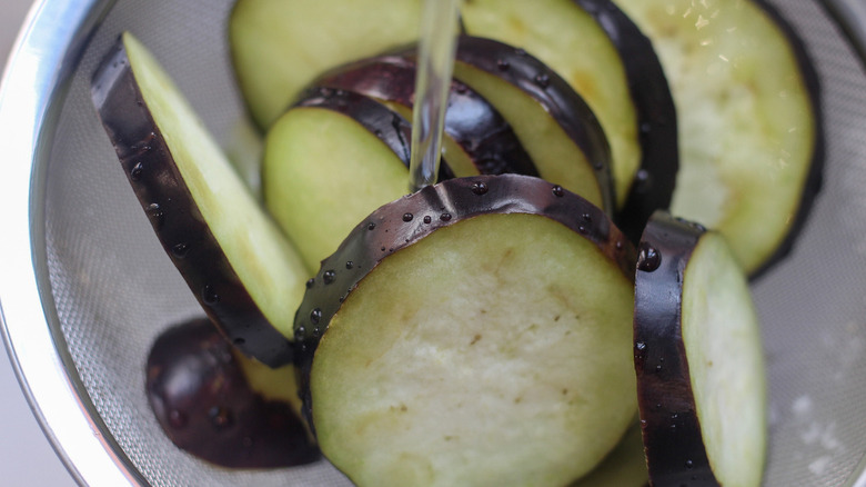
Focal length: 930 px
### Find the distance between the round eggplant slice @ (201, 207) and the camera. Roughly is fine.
0.18 m

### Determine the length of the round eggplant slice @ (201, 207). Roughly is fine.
0.07 m

